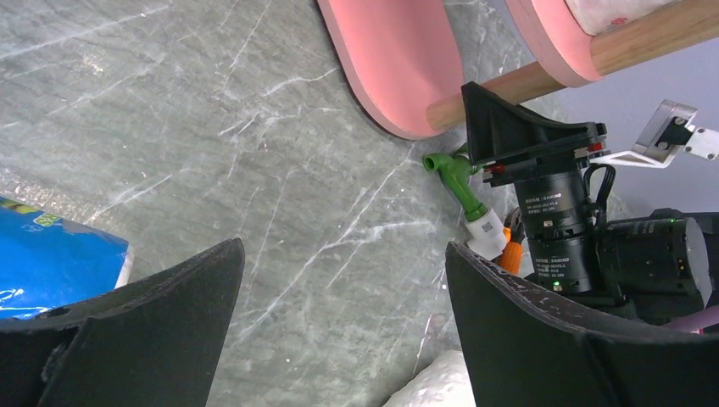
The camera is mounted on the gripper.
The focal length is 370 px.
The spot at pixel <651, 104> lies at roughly 629 millimeters from the camera.
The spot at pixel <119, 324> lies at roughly 72 millimeters from the camera.
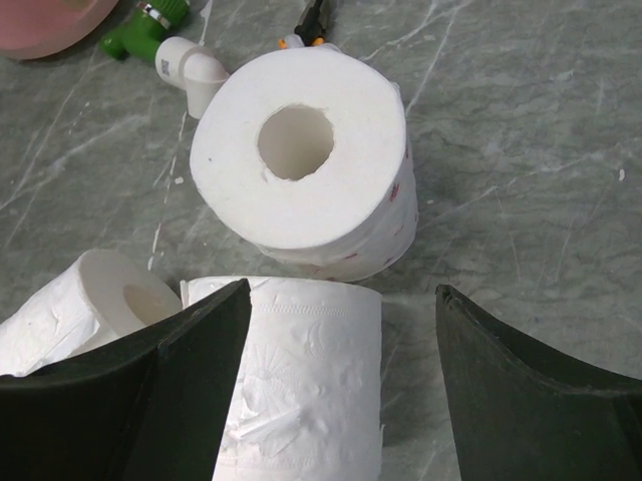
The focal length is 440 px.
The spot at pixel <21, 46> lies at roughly 404 millimeters from the camera.
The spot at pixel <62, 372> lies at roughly 78 millimeters from the camera.
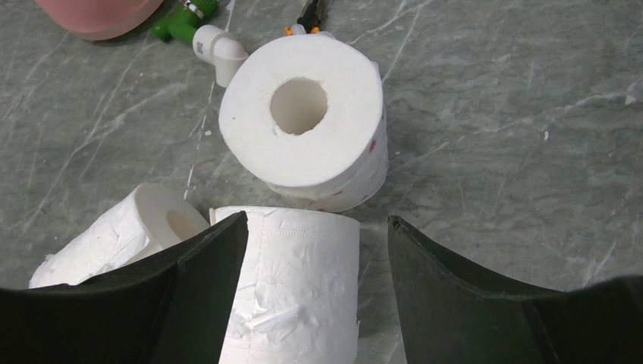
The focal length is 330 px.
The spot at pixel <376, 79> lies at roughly 208 millimeters from the camera.
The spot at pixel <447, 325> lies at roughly 74 millimeters from the camera.
